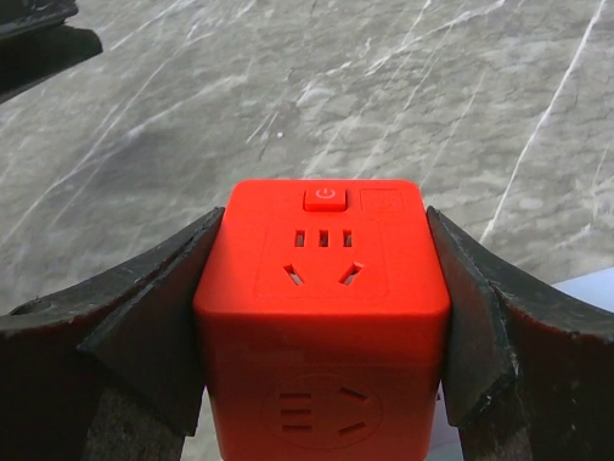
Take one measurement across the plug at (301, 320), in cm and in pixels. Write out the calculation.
Physical size ≈ 5.5 cm
Edge pixels: (196, 320), (446, 320)
Apparent size = 446 − 196 = 250 px
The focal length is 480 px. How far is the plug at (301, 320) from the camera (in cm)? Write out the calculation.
Depth = focal length × physical size ÷ apparent size = 480 × 5.5 ÷ 250 = 10.6 cm
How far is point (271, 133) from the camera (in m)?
0.300
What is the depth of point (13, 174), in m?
0.359
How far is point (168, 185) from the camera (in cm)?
30.0
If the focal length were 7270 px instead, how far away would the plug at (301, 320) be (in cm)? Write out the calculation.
Depth = focal length × physical size ÷ apparent size = 7270 × 5.5 ÷ 250 = 159.9 cm
